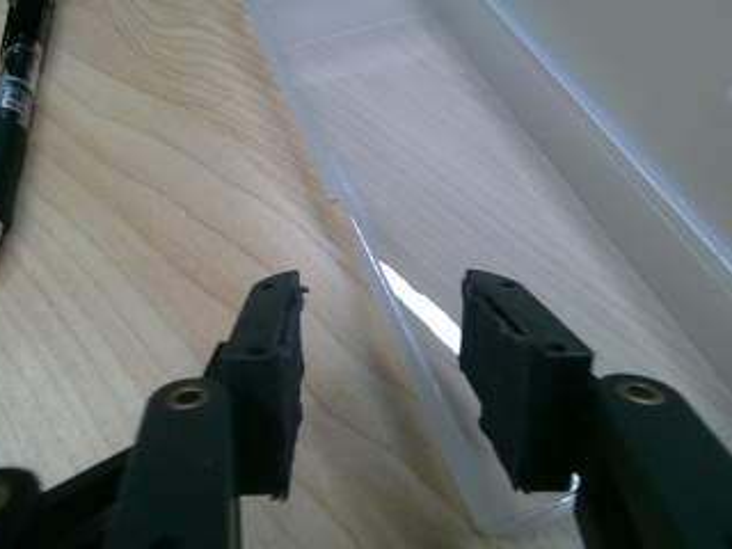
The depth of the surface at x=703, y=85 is 0.18 m.
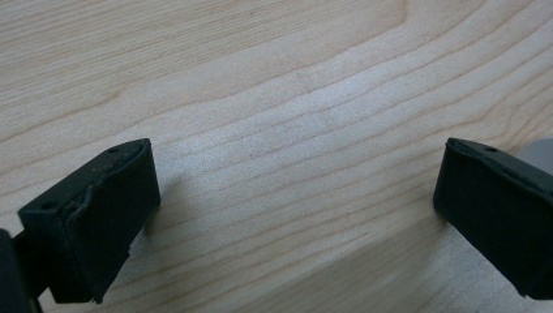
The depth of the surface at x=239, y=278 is 0.09 m.
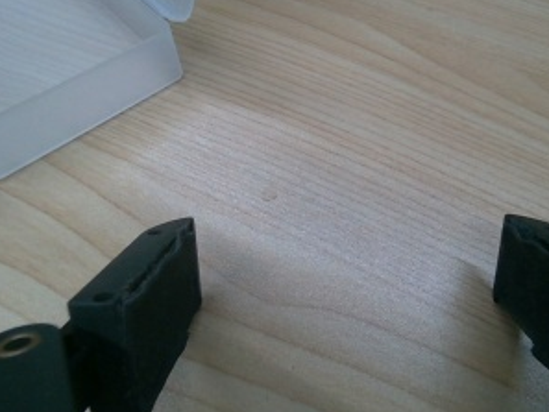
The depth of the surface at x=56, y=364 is 0.05 m.
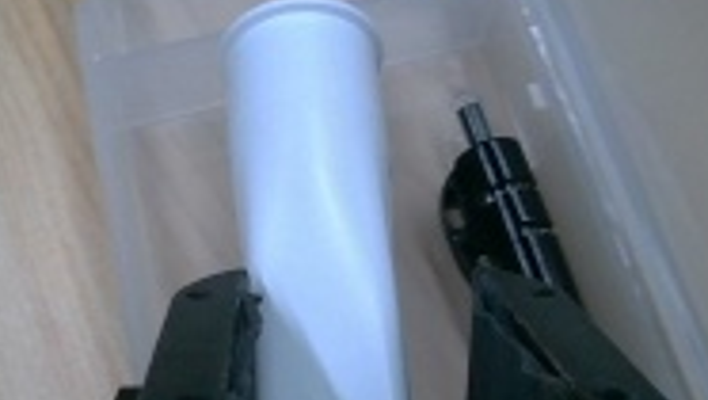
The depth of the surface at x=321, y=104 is 0.10 m.
